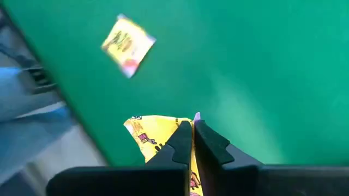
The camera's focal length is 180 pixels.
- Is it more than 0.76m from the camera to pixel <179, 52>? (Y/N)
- N
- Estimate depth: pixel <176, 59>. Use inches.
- 12.3in
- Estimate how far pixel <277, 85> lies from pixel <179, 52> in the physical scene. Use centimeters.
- 17.3cm
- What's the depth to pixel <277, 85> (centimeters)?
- 28.9cm
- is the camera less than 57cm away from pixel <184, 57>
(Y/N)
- Y
